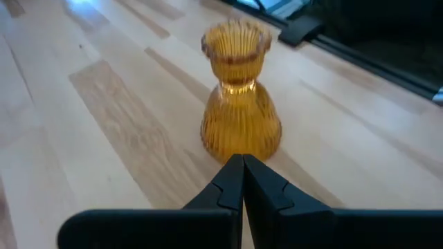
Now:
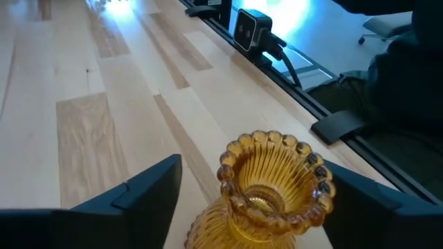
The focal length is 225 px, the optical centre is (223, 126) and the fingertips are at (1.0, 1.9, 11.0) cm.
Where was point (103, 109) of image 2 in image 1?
[107, 70]
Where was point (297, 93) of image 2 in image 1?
[264, 15]
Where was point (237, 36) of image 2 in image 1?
out of view
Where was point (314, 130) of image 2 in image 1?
[281, 39]
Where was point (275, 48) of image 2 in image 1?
out of view
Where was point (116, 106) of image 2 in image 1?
[117, 66]
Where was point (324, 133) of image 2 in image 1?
[289, 38]
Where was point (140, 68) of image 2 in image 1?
[124, 32]
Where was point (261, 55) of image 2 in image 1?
out of view
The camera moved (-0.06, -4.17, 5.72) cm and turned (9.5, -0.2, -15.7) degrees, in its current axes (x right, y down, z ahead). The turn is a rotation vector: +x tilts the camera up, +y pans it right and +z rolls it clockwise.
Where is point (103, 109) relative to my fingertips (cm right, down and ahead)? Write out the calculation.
Same point in image 1: (107, 70)
Lens distortion: small
With the camera's turn undone = (107, 70) rotated by (-9.5, 0.2, 15.7) degrees = (126, 80)
Disparity in y = 80 − 109 = -29 px
Pixels from centre = 80 − 126 = -46 px
Depth = (focal length × move down − pixels from centre × move ahead) / disparity = (225 × (-4.17) − (-46) × 5.72) / (-29) = (-938.25 − (-263.12)) / (-29) = -675.13 / (-29) = 23.3 cm
Right of the camera = (x − centre x) × depth / focal length = (103 − 223) × 23.3 / 225 = -12.4 cm
Down from the camera = (y − centre y) × depth / focal length = (109 − 126) × 23.3 / 225 = -1.8 cm
From the fingertips = (right, down, depth) − fingertips = (-12.4, -1.8, 23.3) − (1.0, 1.9, 11.0) = (-13.4, -3.7, 12.3) cm
Would the fingertips close on that exact spot? no
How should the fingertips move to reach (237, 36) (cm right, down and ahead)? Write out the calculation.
Same point in image 1: out of view, so can't triangulate
Estimated depth ≈ 31.2 cm
Right of the camera ≈ 2.1 cm
Down from the camera ≈ -12.6 cm
From the fingertips = (right, down, depth) − fingertips = (2.1, -12.6, 31.2) − (1.0, 1.9, 11.0) = (1.1, -14.5, 20.2) cm
Would the fingertips close on that exact spot? no
